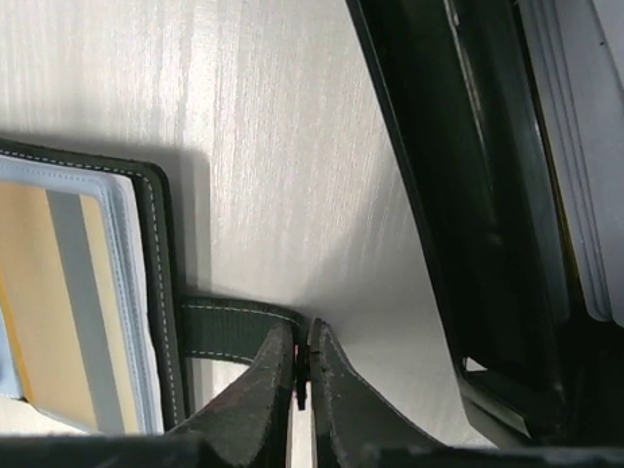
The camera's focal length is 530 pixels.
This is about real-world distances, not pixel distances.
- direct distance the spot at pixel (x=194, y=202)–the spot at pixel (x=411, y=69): 8.1 centimetres
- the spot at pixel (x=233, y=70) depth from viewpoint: 13.4 centimetres
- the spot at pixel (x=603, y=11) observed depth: 8.5 centimetres
